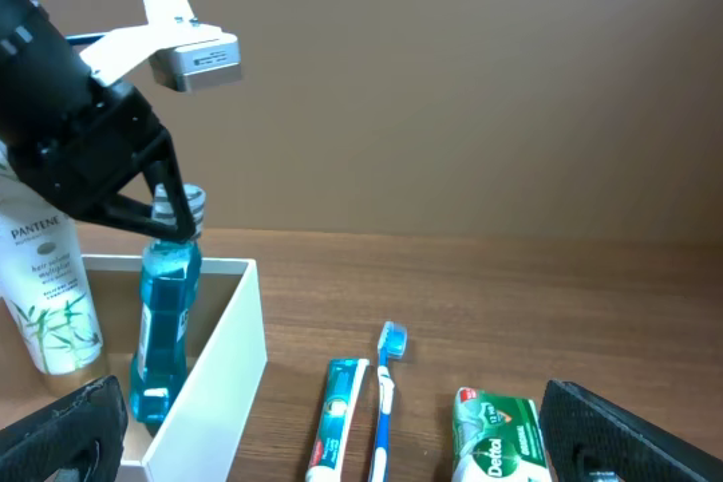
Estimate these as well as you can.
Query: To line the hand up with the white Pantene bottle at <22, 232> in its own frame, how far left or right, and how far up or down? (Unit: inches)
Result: 8.6 inches left, then 1.8 inches down.
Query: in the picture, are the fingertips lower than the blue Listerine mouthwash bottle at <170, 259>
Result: Yes.
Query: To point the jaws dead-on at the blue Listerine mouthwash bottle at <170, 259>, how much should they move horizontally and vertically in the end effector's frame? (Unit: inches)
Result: 4.3 inches left, then 2.0 inches down.
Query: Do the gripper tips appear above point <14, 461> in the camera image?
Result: Yes.
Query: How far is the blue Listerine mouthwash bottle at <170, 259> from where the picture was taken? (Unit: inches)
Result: 10.6 inches.
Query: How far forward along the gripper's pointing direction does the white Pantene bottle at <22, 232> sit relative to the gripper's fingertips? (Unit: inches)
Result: 7.6 inches.
